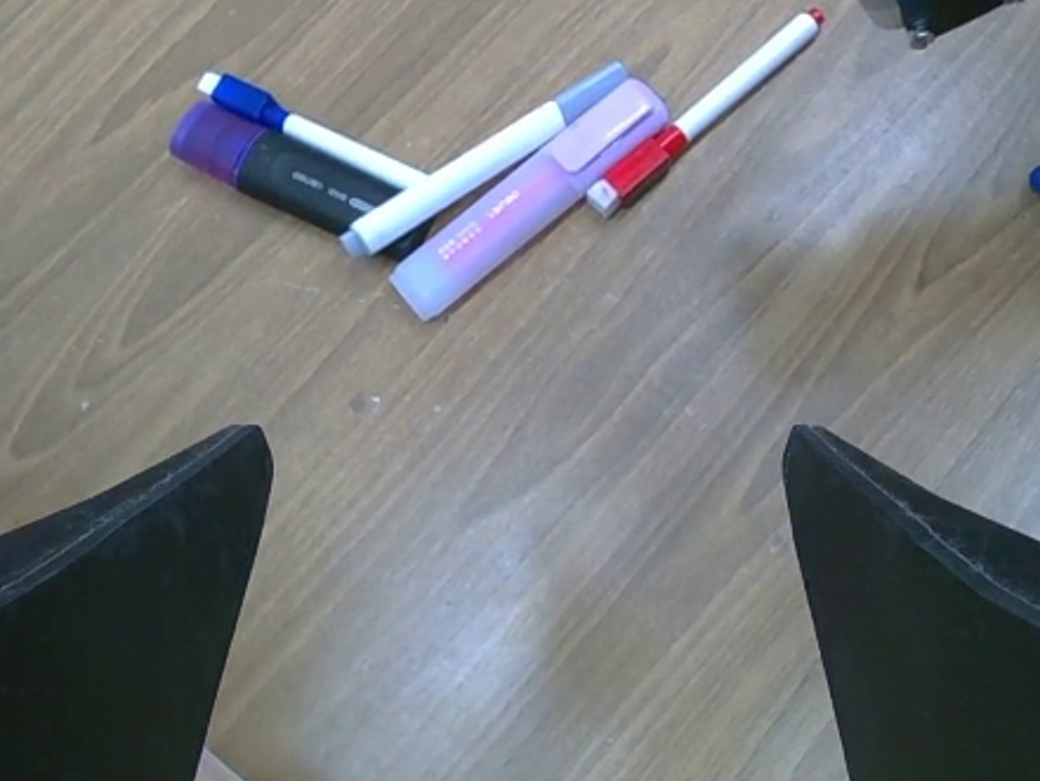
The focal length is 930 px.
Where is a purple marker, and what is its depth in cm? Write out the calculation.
Location: (543, 189)
Opposite edges: (406, 301), (657, 95)
Size in pixels = √((657 - 406)² + (301 - 95)²) = 325 px
Physical size ≈ 11.7 cm
Depth = focal length · physical size / size in pixels = 930 · 11.7 / 325 = 33.5 cm
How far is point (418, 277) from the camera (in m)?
0.33
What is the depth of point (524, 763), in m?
0.30
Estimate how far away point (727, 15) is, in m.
0.36
